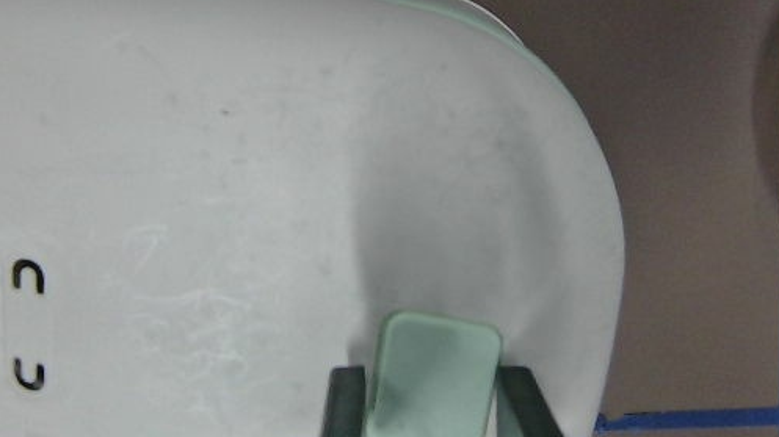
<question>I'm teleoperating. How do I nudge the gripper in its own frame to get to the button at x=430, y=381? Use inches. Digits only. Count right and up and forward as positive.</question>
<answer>(+0.0, +0.3, +0.0)</answer>
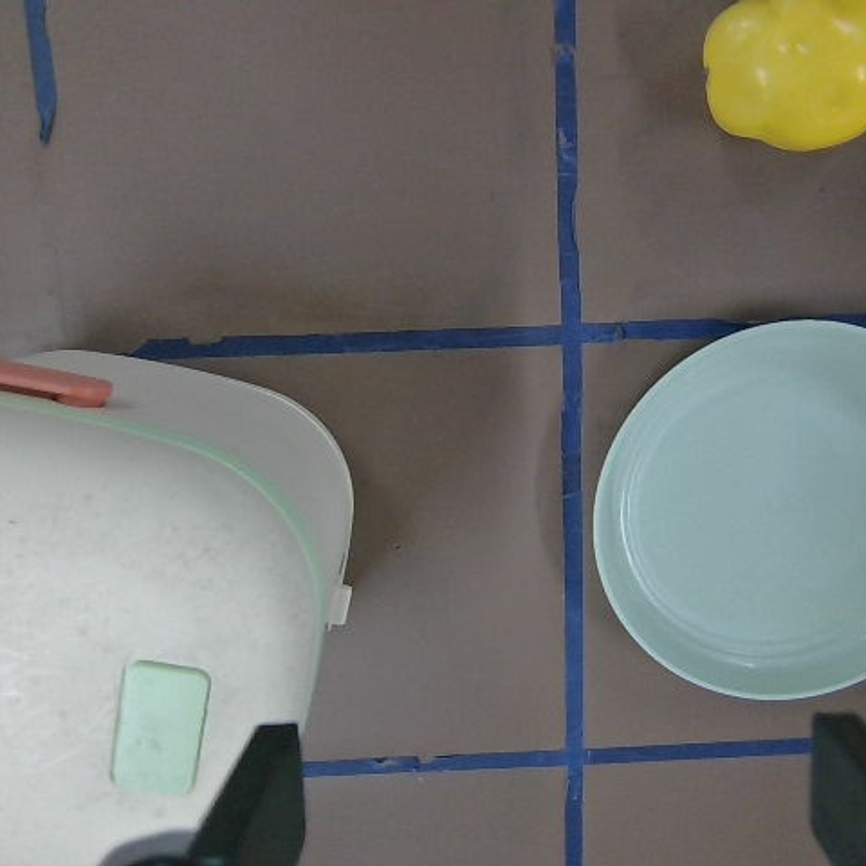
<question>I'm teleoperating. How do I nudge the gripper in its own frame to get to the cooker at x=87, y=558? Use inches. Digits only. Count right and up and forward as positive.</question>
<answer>(-5.2, +0.5, +3.5)</answer>
